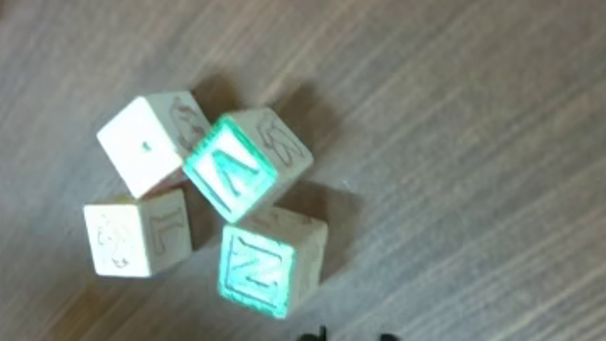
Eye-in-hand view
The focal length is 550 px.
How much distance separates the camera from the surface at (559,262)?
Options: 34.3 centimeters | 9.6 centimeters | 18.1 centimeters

18.1 centimeters

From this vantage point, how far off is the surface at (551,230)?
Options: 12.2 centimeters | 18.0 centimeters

18.0 centimeters

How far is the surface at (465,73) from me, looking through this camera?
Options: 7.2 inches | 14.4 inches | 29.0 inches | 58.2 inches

7.2 inches

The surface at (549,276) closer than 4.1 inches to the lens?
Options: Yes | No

No

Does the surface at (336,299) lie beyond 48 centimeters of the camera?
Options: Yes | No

No

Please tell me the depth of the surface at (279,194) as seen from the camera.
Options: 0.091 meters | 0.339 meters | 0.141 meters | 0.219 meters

0.219 meters

